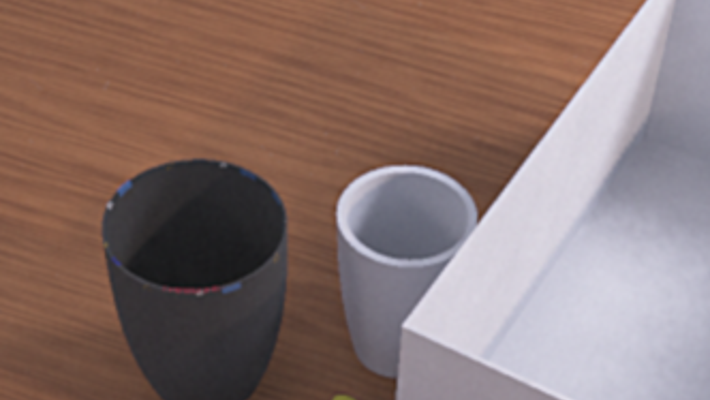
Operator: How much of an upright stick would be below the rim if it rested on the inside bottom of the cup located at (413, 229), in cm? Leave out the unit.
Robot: 10.4
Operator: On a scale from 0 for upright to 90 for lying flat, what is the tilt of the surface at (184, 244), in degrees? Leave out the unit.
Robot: 6
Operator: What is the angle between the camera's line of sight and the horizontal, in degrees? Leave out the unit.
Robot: 45
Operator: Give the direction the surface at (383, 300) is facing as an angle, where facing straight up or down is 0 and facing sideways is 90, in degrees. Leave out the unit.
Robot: 86
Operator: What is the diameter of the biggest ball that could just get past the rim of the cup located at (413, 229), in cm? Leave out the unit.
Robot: 6.6
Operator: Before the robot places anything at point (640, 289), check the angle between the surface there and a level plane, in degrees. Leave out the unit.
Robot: 0
